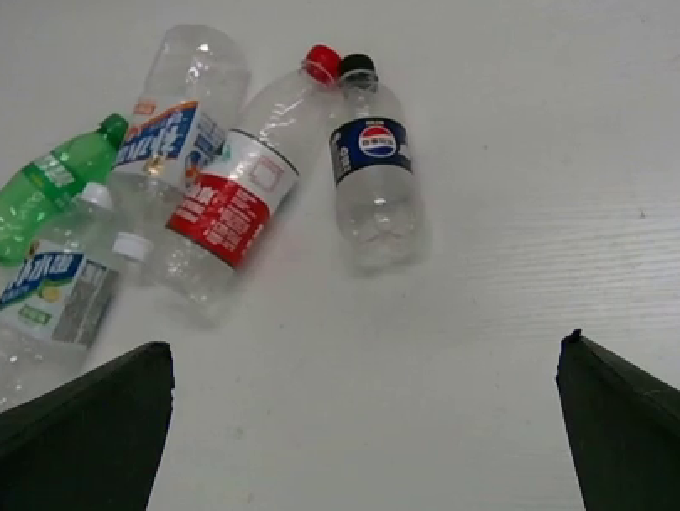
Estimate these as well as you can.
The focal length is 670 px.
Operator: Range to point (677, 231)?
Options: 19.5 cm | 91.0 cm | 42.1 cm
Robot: 42.1 cm
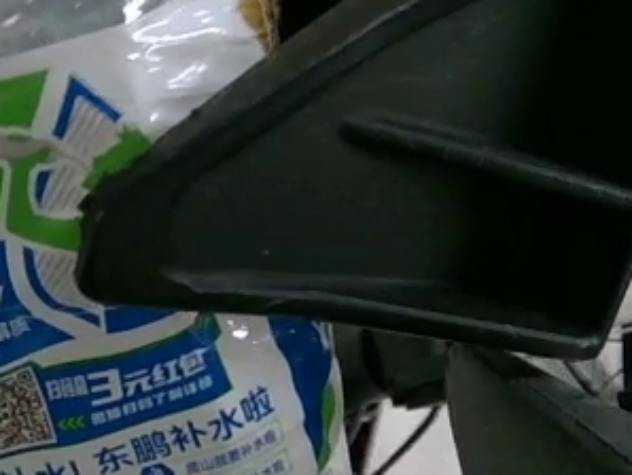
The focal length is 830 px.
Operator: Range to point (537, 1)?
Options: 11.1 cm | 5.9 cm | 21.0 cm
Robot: 11.1 cm
